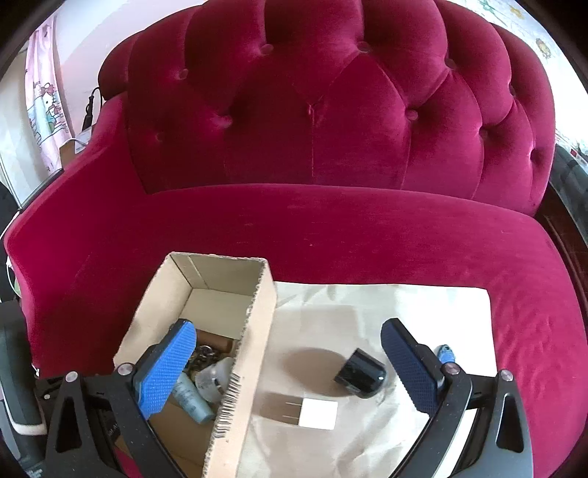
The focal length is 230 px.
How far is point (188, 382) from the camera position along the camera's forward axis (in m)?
0.173

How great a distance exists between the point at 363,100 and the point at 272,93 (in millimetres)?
159

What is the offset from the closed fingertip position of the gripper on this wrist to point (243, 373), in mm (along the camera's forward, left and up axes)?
(25, 38, -53)

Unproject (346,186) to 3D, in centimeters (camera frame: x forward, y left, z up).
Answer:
(41.3, -10.6, 13.3)

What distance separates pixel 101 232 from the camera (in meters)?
0.379

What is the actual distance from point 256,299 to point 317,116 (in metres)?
0.325

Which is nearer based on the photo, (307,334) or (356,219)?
(307,334)

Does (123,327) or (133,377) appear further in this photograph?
(123,327)

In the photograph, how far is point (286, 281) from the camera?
0.869ft

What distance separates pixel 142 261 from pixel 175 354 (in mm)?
299

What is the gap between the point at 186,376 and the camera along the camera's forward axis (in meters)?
0.179

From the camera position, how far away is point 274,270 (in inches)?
10.94

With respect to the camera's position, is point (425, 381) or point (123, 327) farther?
point (123, 327)

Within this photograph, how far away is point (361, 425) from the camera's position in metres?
0.155

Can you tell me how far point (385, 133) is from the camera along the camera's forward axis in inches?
13.04

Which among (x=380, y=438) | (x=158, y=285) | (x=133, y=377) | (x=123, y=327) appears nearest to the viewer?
(x=133, y=377)

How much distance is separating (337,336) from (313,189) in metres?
0.266

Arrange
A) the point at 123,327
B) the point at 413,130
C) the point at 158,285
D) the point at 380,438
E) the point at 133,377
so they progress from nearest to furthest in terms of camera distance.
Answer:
the point at 133,377 < the point at 380,438 < the point at 158,285 < the point at 123,327 < the point at 413,130

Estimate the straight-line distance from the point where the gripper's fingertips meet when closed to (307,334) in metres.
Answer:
0.104

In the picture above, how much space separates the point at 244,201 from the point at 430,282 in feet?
1.056

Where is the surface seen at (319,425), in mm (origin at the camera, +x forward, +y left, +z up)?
(145, -23, -138)

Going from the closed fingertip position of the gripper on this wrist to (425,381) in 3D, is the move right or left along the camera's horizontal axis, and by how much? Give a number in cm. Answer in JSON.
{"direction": "right", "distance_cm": 4.9}

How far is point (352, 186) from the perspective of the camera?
41.1 centimetres

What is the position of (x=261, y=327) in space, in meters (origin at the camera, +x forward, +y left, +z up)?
(0.196, 0.027, -0.065)

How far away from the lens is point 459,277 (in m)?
0.238

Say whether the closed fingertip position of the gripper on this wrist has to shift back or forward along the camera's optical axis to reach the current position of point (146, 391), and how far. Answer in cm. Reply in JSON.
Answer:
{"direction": "back", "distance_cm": 7.0}

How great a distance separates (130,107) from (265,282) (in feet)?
1.827
